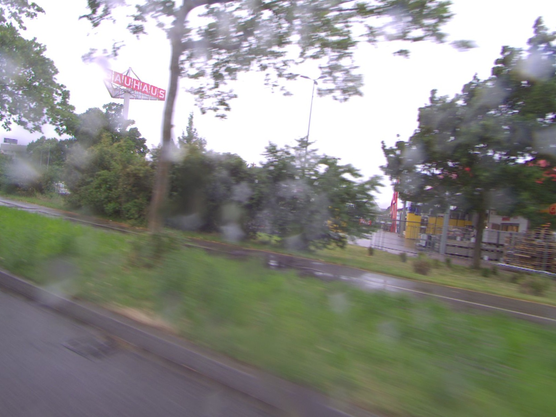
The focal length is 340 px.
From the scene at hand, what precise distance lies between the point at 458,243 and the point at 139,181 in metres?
22.7

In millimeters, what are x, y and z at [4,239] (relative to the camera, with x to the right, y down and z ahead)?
(-5072, 555, 6254)

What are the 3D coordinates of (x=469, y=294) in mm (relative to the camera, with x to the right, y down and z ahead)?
(4672, 2023, 8390)

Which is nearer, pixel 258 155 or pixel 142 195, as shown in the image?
pixel 258 155

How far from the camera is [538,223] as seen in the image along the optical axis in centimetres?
1372

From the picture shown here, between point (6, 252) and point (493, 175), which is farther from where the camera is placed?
point (493, 175)

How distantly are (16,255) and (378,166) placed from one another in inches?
554

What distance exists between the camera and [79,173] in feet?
63.2

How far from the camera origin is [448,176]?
16.0 metres

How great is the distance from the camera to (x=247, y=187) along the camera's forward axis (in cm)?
1441

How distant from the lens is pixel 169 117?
6181 millimetres

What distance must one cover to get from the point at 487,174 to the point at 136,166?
14534 mm

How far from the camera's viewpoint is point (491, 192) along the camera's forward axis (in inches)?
538

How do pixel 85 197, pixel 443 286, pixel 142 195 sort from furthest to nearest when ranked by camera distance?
pixel 85 197
pixel 142 195
pixel 443 286

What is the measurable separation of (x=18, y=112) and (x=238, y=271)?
1386cm

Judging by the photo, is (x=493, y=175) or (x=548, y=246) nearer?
(x=493, y=175)

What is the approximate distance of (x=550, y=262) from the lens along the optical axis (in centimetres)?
1957

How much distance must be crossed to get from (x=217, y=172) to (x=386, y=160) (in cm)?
798

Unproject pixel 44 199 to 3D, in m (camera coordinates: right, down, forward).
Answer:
(-16.60, -0.59, 24.06)

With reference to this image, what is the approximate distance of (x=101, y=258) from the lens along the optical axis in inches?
257

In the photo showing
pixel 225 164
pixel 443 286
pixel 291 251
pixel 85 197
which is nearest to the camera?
pixel 443 286

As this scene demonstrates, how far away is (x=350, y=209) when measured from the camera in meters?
13.4

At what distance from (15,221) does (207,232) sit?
709cm
